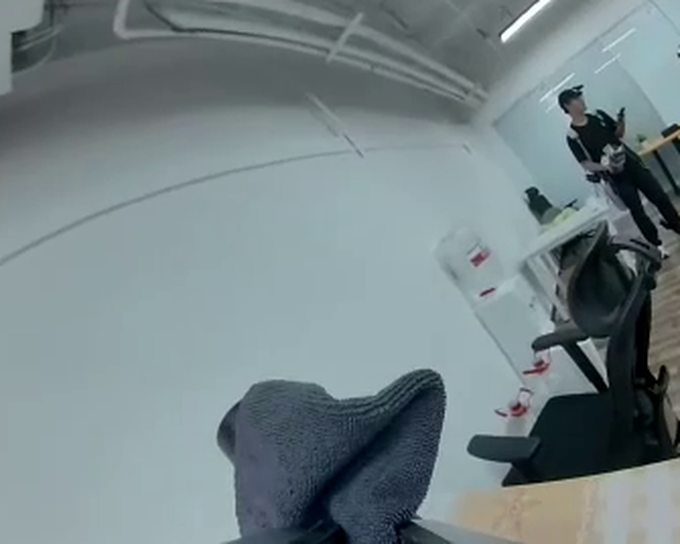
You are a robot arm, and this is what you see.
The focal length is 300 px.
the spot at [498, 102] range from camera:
4.455 m
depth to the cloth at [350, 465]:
0.085 m
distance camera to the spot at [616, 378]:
0.429 m
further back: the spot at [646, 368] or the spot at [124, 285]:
The spot at [124, 285]
